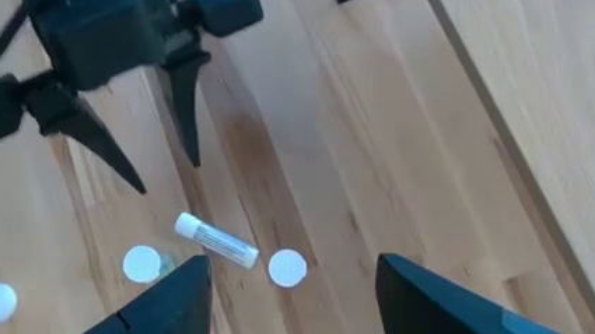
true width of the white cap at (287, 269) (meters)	0.031
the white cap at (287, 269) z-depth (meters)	0.383
